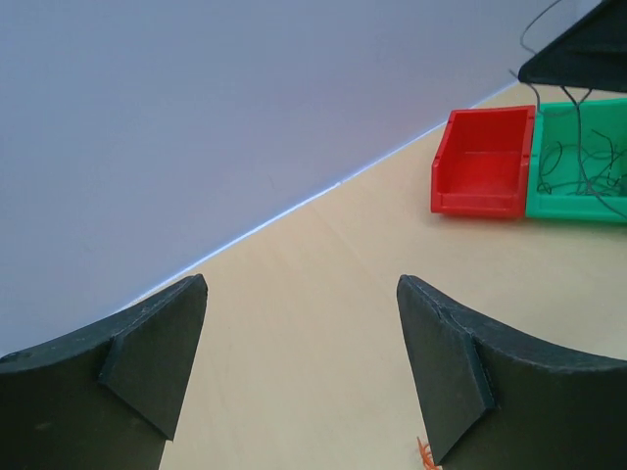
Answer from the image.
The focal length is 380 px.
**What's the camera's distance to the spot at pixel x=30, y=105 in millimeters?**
454

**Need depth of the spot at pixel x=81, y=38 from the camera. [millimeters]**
439

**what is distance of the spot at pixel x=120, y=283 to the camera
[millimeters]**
643

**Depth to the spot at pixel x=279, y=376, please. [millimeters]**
472

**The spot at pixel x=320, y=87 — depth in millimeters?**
598

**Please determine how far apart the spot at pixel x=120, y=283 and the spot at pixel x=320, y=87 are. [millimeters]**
462

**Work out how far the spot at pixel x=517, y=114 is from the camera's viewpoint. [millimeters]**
564

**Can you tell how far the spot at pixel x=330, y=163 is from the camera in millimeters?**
686

